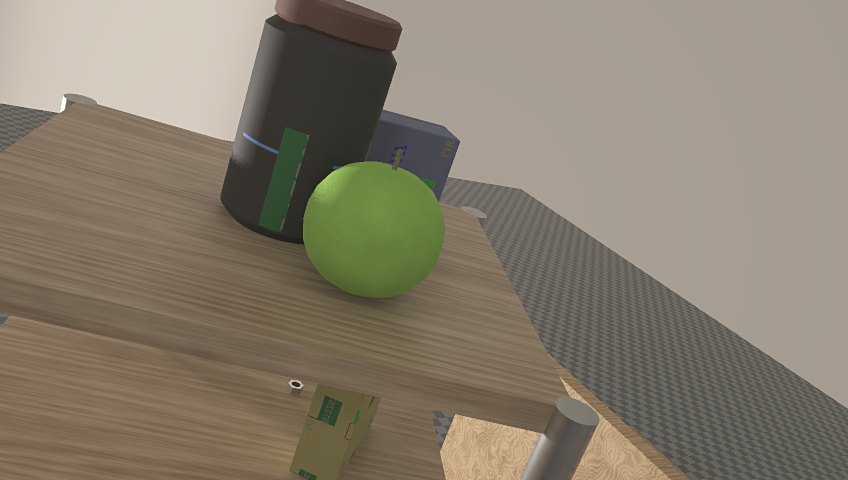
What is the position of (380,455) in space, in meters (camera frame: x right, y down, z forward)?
(-0.028, 0.138, 0.490)

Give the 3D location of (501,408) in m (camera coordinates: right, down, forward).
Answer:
(0.034, 0.075, 0.339)

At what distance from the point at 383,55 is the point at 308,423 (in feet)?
0.69

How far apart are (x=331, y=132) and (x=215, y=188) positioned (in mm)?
102

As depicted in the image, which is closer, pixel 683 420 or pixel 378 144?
pixel 378 144

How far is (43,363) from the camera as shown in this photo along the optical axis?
46.4 centimetres

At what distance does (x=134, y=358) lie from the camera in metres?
0.50

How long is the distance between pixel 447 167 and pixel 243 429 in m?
0.21

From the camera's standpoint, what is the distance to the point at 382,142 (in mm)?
484

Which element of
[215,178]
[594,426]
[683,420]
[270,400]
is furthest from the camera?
[683,420]

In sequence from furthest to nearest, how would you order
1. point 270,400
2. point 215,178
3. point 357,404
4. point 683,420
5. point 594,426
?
point 683,420 → point 270,400 → point 215,178 → point 357,404 → point 594,426

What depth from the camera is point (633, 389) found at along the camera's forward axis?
3628 mm

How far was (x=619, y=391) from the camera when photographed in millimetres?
3556

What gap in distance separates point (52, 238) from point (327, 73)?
147 millimetres

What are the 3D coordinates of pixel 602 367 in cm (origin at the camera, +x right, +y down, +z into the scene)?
(87.6, 62.6, 374.5)

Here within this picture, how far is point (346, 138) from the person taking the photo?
394 millimetres

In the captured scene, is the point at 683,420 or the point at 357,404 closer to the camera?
the point at 357,404

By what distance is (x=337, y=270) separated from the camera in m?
0.35

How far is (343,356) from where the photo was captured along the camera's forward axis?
32.0 centimetres

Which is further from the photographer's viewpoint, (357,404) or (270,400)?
(270,400)

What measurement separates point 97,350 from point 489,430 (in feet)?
1.64

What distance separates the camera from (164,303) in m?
0.31

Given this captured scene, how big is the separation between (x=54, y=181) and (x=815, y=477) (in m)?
3.75
